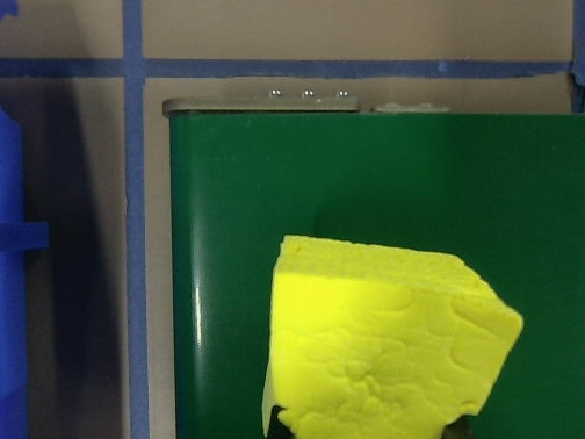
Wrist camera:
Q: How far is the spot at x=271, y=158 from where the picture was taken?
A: 22.3 centimeters
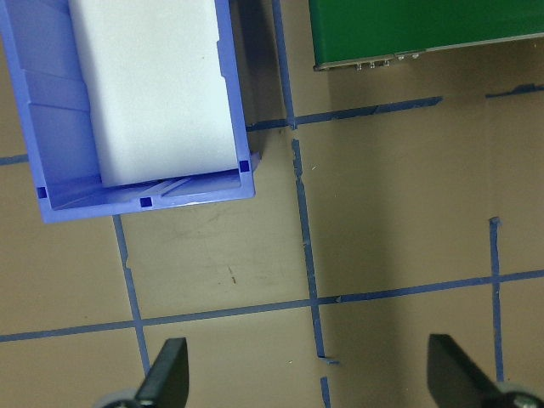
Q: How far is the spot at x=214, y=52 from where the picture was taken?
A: 44.6 centimeters
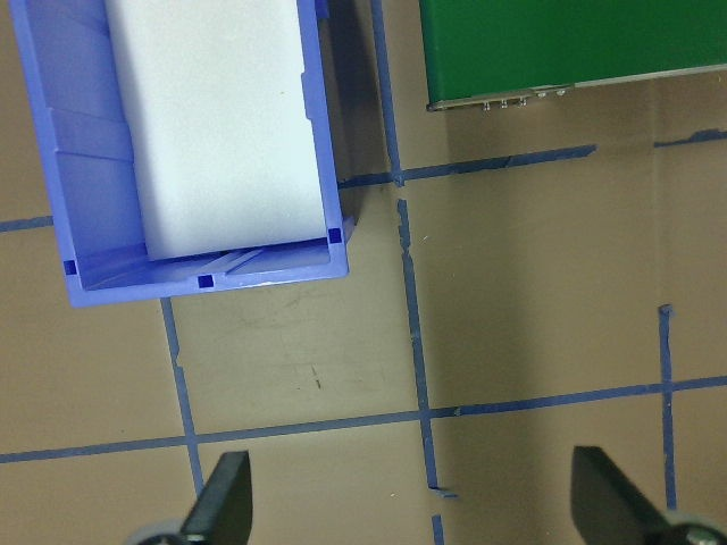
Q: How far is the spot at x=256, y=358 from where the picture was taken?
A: 53.0 centimeters
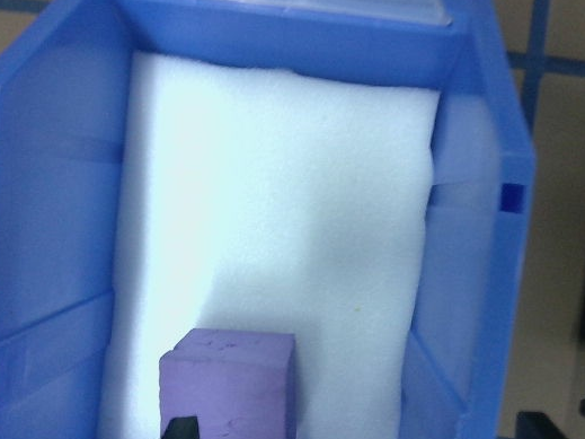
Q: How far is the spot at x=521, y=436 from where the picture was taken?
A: 13.1 centimeters
